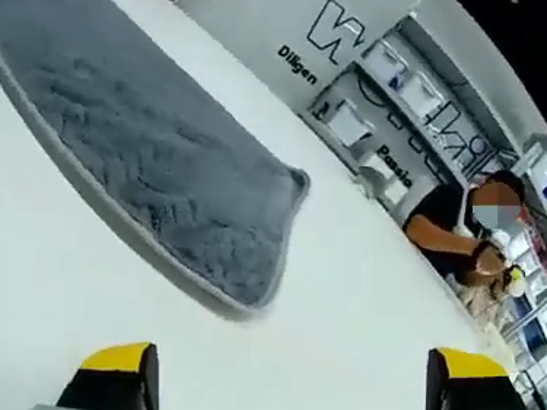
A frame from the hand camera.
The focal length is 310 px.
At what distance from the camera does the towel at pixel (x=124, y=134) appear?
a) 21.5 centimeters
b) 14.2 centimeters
a
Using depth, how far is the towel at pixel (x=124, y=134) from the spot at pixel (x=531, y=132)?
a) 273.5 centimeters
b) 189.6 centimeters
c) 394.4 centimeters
c
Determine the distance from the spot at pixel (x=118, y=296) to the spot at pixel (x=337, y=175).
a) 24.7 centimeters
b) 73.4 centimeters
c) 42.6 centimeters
b
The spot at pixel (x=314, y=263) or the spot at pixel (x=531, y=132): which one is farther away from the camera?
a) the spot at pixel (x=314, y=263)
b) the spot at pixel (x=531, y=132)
b
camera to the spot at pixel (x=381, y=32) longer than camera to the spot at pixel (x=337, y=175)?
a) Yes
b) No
a
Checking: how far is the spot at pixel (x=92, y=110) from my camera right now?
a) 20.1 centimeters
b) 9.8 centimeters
a
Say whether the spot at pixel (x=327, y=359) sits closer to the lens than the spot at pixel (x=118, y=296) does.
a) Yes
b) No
b
